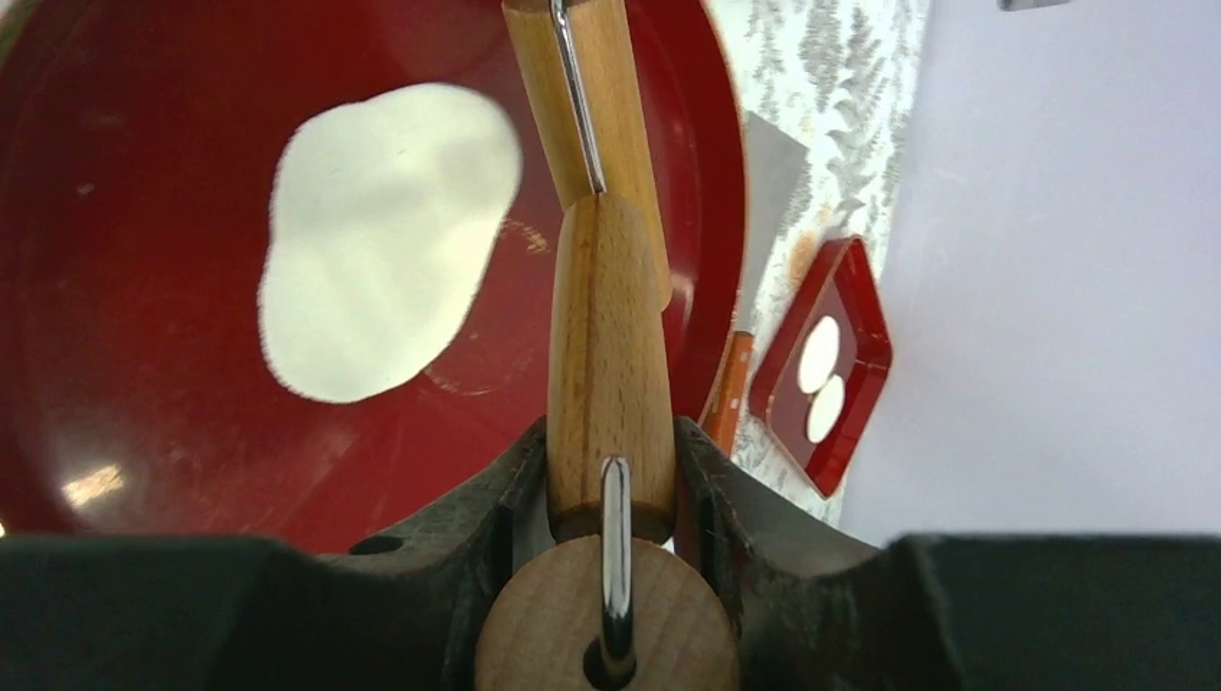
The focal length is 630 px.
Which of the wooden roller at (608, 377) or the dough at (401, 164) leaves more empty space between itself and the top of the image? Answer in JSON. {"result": "the wooden roller"}
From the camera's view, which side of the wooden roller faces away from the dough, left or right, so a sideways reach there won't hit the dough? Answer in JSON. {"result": "right"}
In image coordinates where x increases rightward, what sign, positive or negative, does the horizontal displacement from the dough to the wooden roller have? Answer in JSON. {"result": "positive"}
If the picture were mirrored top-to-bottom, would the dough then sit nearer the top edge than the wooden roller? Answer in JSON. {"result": "no"}
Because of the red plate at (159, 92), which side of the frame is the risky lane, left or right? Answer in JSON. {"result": "left"}
